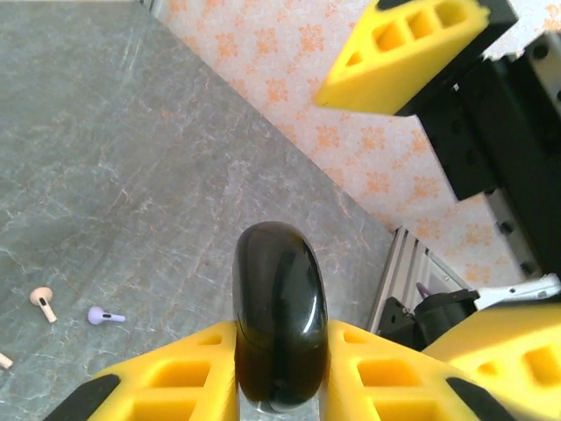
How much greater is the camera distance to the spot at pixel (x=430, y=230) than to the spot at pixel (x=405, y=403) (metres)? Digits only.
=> 0.655
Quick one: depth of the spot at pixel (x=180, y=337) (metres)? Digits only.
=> 0.350
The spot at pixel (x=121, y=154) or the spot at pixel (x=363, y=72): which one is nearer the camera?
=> spot at pixel (x=363, y=72)
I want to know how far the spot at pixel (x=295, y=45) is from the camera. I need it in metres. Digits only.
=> 0.652
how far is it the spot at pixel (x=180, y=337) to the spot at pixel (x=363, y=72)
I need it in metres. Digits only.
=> 0.316
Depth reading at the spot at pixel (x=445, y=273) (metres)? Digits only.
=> 0.713
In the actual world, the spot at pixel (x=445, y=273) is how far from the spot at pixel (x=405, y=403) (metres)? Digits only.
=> 0.742
